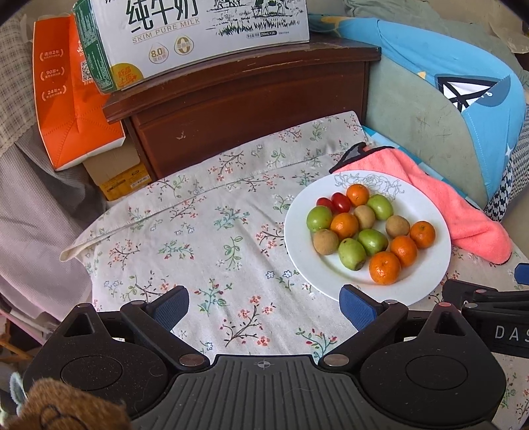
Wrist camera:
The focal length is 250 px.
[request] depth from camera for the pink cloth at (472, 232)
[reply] ~22.7 cm
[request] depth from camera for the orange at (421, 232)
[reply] ~23.0 cm
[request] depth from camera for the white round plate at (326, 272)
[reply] ~24.4 cm
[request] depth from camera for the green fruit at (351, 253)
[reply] ~23.3 cm
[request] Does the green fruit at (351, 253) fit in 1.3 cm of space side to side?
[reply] no
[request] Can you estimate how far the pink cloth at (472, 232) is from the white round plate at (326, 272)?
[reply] ~20.2 cm
